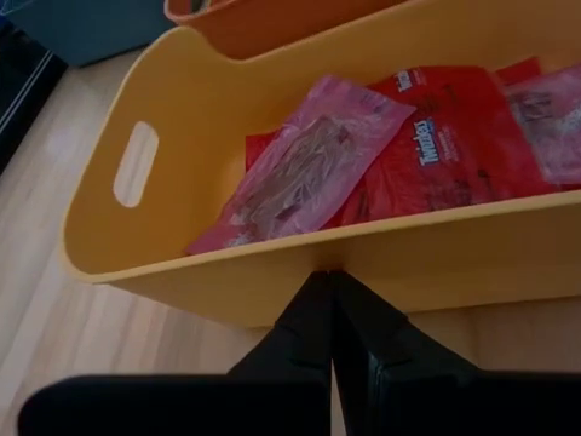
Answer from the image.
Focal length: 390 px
The distance from the camera to the yellow tray seen at (200, 182) is 21.2 centimeters.
The point at (380, 314) and the point at (260, 68) differ in depth, and the closer of them is the point at (380, 314).
The point at (76, 290) sits 23.9 centimeters from the camera.
The point at (223, 82) appears at a camera distance of 21.2 centimeters.
As the crow flies, the point at (76, 290) to the yellow tray seen at (200, 182) is 10.9 centimeters.
The point at (266, 348) appears at a camera distance of 6.4 centimeters.
The direct distance between the point at (539, 22) and the point at (266, 348) works out to 18.4 centimeters.
